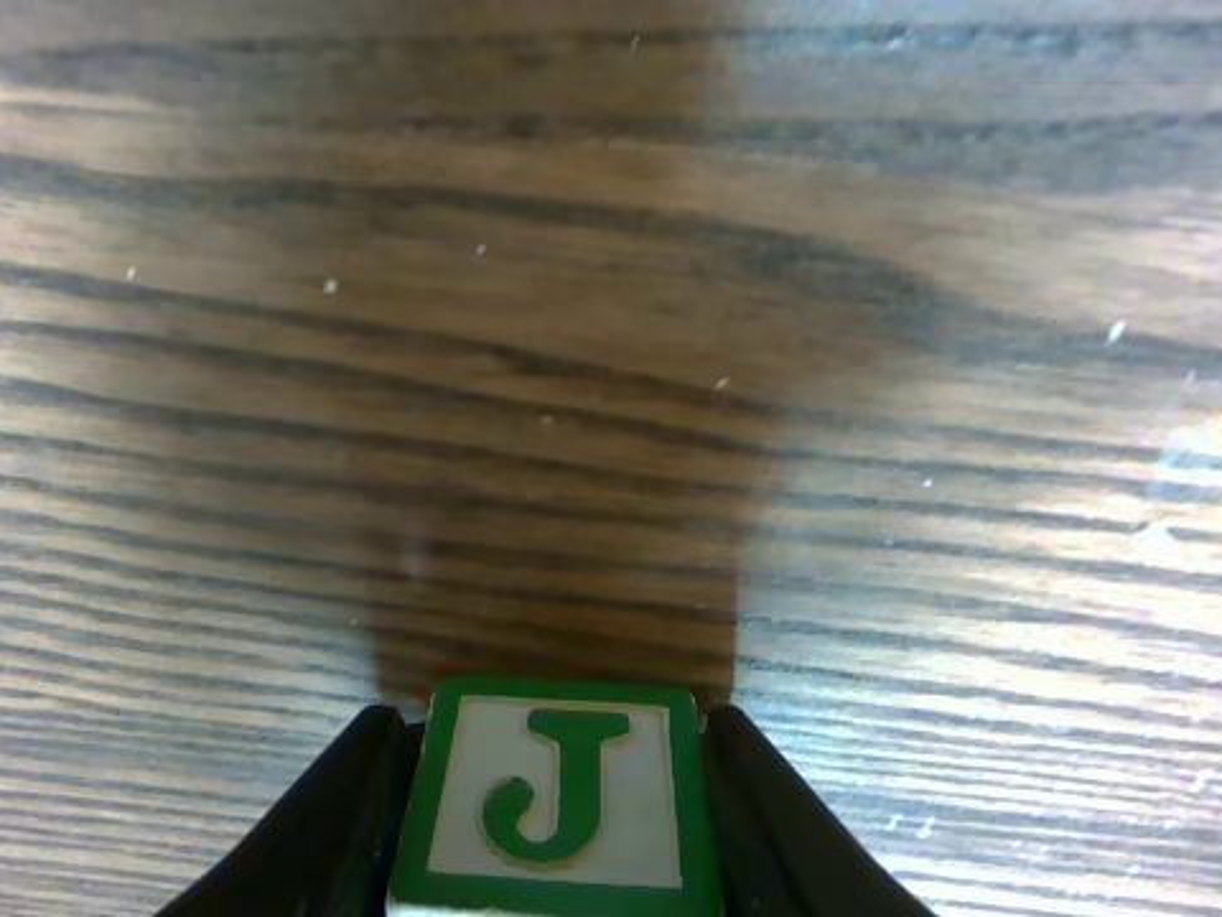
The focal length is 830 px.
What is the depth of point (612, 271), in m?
0.07
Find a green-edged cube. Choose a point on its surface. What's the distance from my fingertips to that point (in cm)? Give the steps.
Where the fingertips would meet: at (521, 753), depth ≈ 9.5 cm
Green-edged cube: at (558, 829), depth ≈ 7.9 cm
Ahead = object depth - fingertip depth = 7.9 - 9.5 = -1.6 cm
Right of the fingertips ≈ 0.4 cm
Down from the fingertips ≈ 0.2 cm
Total distance = √(ahead² + right² + down²) = √((-1.6)² + 0.4² + 0.2²) = 1.7 cm
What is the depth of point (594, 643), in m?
0.09
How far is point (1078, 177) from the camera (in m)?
0.07
